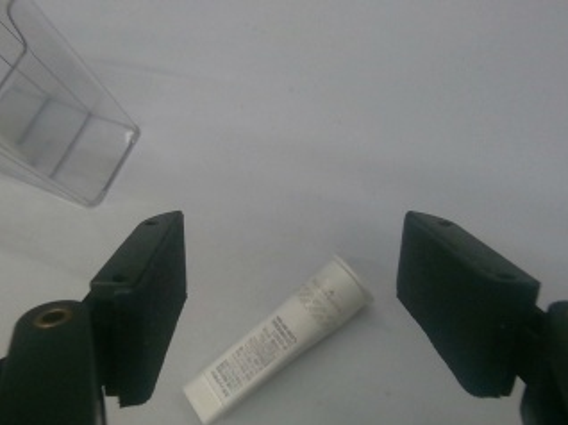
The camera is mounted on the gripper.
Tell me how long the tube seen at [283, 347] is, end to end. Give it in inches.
3.5

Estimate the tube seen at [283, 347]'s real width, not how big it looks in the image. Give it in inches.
0.8

